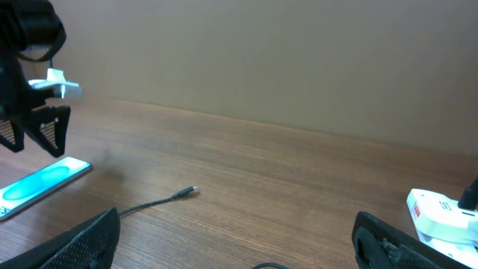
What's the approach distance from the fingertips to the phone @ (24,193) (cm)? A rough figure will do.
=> The phone @ (24,193): 22 cm.
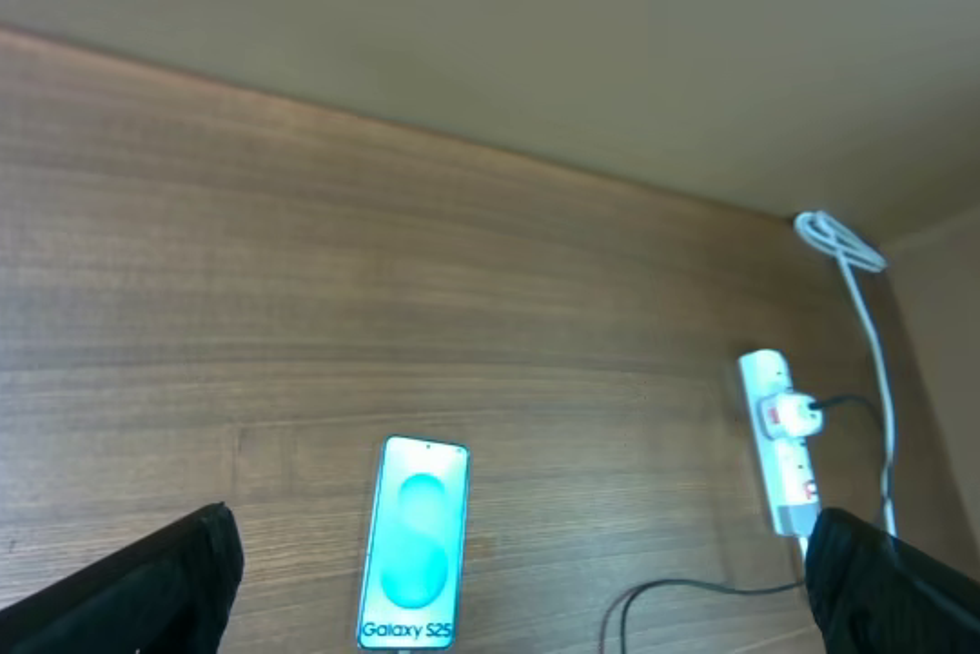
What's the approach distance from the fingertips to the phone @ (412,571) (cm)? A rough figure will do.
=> The phone @ (412,571): 23 cm.
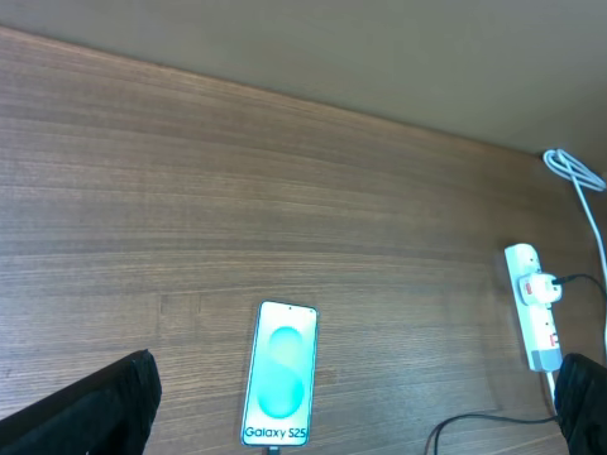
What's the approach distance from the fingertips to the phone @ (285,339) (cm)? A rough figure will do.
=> The phone @ (285,339): 28 cm.
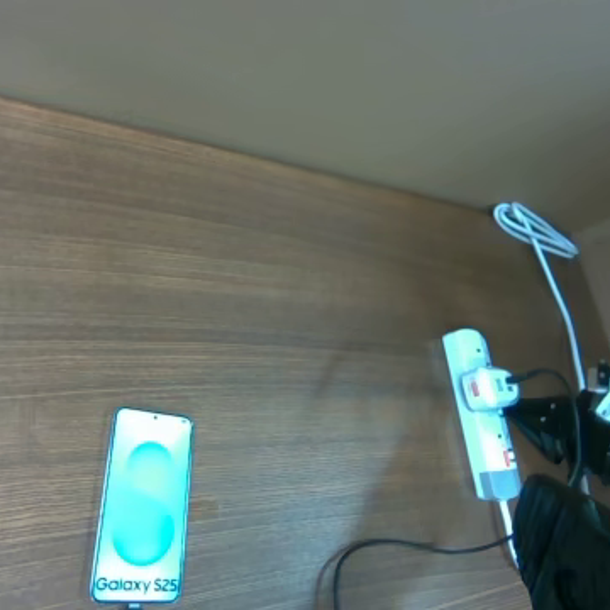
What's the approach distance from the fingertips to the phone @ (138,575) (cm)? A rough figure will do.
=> The phone @ (138,575): 21 cm.
